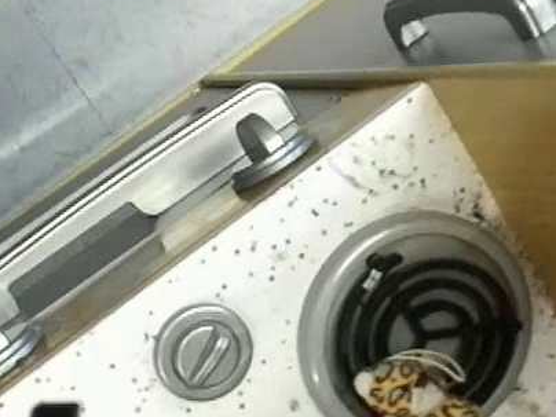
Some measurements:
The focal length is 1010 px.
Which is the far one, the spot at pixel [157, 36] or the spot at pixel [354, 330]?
The spot at pixel [157, 36].
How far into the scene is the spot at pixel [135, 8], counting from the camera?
104.1 cm.
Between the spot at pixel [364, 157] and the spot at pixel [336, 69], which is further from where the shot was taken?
The spot at pixel [336, 69].
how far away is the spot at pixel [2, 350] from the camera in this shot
53.4 cm.
